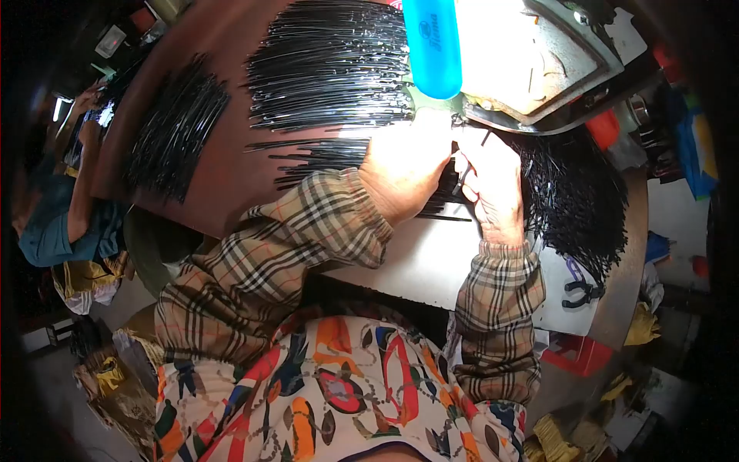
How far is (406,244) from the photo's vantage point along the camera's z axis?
302mm

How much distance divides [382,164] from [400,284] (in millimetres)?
165

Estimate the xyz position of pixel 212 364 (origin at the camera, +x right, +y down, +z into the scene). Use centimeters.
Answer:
(-12.8, 10.0, 14.7)

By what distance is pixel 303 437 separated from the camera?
133mm

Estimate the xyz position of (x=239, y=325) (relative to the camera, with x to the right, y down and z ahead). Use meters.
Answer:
(-0.122, 0.078, 0.194)

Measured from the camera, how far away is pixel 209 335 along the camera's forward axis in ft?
0.496

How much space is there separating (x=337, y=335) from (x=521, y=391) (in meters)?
0.255

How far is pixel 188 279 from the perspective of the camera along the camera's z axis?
0.159 metres

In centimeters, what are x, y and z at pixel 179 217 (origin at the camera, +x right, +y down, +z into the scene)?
(-29.3, -4.2, 28.2)

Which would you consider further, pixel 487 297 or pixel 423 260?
pixel 423 260

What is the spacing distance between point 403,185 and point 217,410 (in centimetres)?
23.1

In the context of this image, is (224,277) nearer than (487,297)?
Yes

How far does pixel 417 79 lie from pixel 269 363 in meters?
0.245

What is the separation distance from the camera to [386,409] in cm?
19.3

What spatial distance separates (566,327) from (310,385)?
467 millimetres

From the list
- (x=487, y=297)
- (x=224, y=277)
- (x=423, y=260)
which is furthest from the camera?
(x=423, y=260)

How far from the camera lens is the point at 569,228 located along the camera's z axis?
0.282 meters

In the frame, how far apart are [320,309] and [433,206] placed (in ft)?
0.856

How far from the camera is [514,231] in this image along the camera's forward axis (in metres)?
0.211

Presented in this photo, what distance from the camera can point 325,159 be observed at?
28.8cm

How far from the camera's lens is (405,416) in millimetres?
184

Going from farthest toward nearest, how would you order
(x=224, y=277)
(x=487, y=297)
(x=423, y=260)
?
(x=423, y=260), (x=487, y=297), (x=224, y=277)
